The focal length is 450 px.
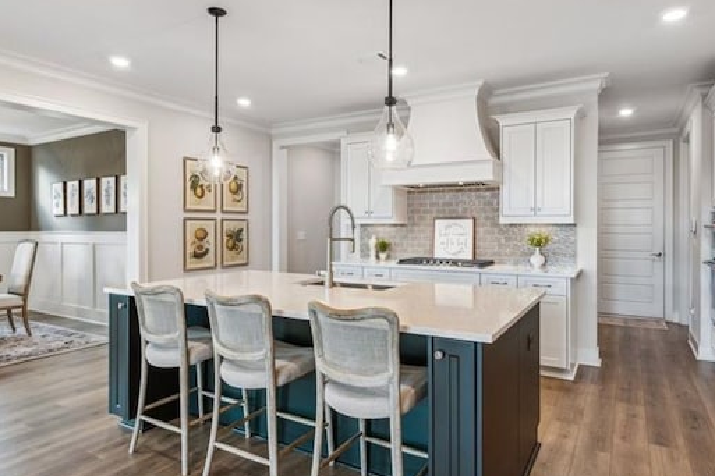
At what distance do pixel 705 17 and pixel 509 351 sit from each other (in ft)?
8.60

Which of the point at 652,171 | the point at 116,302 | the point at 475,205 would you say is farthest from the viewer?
the point at 652,171

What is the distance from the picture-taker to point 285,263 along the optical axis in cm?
627

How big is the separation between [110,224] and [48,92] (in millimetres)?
2257

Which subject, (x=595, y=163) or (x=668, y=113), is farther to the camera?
(x=668, y=113)

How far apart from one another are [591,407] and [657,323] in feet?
11.1

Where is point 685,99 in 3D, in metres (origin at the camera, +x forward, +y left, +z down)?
(4.59, -3.41, -1.44)

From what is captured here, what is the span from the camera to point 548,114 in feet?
13.2

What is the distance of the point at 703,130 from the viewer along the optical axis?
432 centimetres

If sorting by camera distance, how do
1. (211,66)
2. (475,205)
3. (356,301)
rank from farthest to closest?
(475,205), (211,66), (356,301)

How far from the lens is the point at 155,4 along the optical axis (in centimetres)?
284

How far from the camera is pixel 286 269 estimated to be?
6.34 meters

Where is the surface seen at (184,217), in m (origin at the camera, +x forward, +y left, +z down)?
(5.14, 1.92, -0.23)

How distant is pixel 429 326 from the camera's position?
5.93ft

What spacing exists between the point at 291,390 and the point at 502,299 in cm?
131

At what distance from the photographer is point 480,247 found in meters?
4.77

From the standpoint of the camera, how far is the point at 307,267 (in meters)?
7.19

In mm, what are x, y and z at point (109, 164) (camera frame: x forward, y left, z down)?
(5871, 3137, -929)

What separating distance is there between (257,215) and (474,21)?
392 centimetres

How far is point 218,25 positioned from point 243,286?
178 centimetres

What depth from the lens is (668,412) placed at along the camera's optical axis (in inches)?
121

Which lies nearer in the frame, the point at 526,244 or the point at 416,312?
the point at 416,312

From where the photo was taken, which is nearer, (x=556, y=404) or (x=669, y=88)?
(x=556, y=404)
